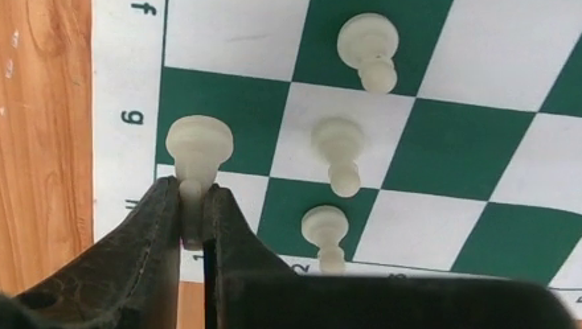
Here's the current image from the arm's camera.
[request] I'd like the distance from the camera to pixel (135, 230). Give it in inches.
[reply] Close to 4.2 inches.
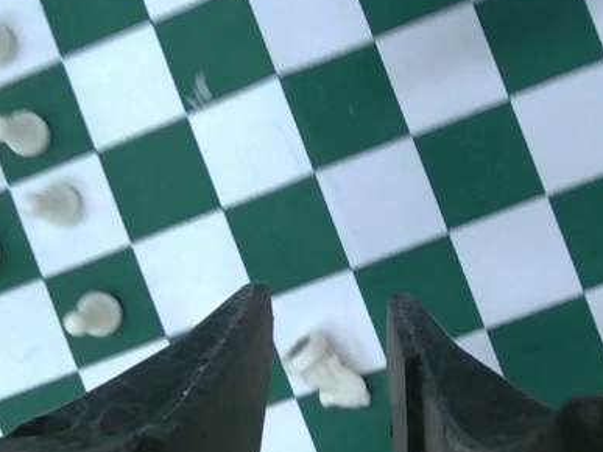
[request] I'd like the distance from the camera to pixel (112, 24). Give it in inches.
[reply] Close to 10.0 inches.
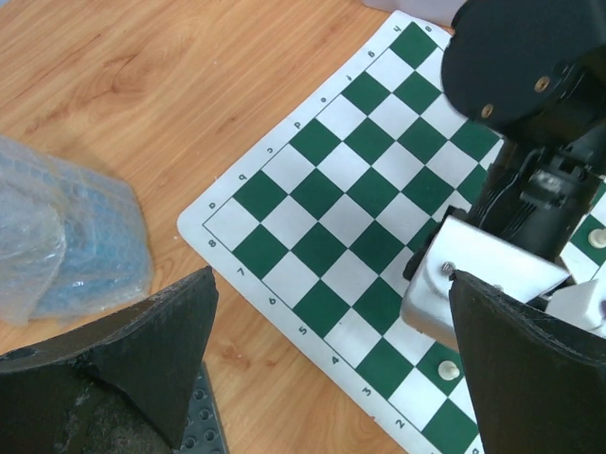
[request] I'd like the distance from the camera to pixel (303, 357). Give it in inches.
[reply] Close to 13.7 inches.
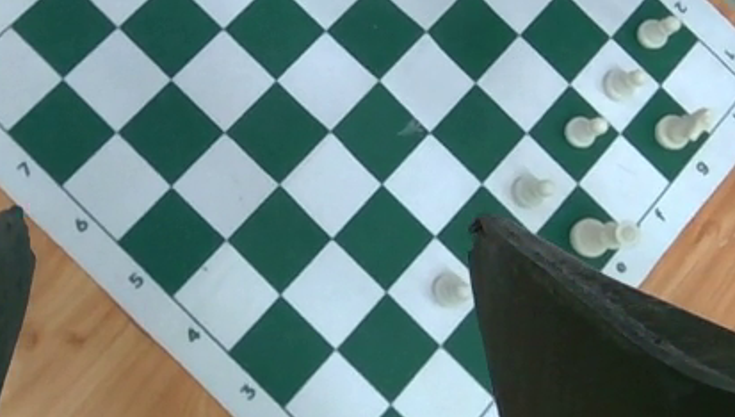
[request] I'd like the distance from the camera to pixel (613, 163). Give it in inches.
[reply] Close to 16.6 inches.
